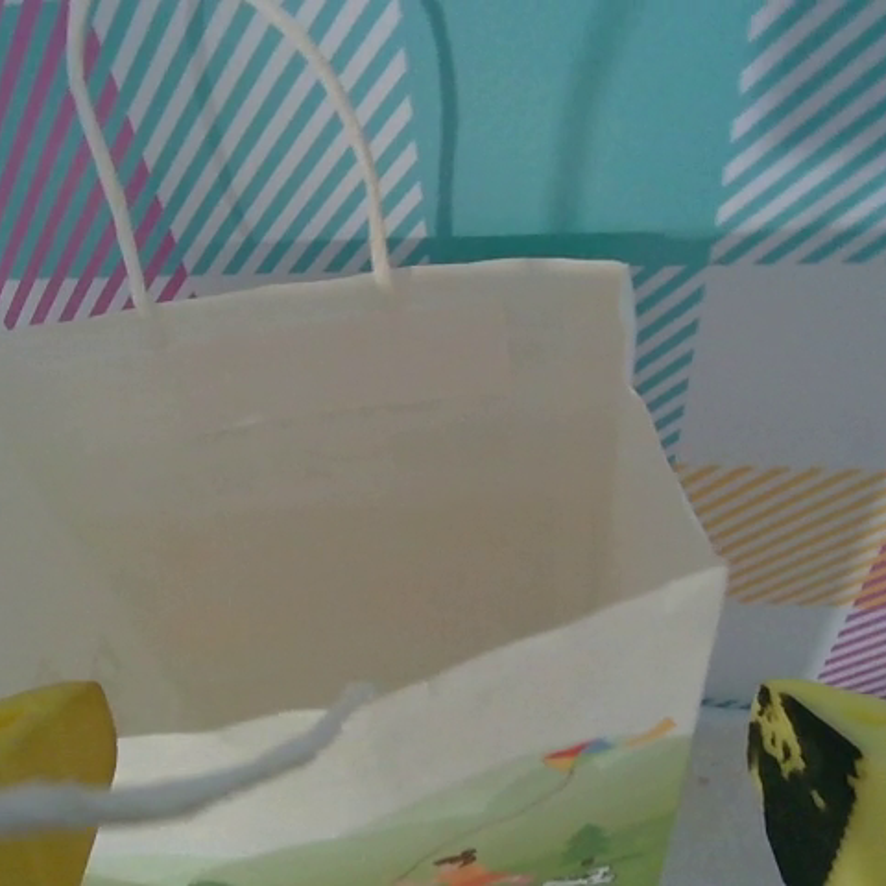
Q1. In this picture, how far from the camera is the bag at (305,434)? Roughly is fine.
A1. 29 cm.

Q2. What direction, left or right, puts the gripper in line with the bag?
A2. Left.

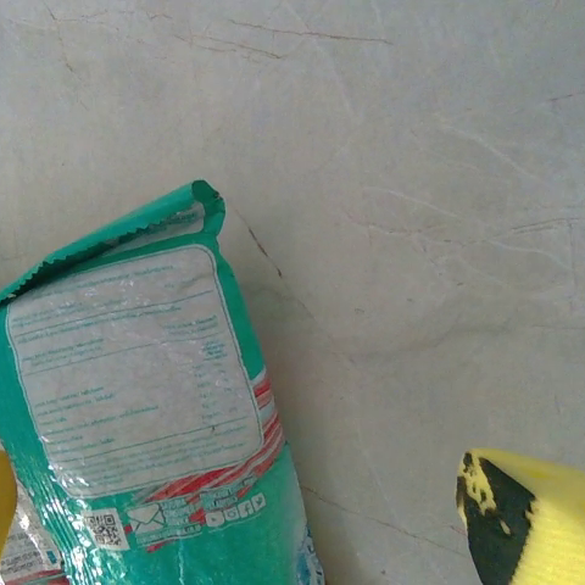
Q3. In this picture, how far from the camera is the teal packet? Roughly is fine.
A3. 12 cm.

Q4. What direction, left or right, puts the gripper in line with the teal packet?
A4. Left.

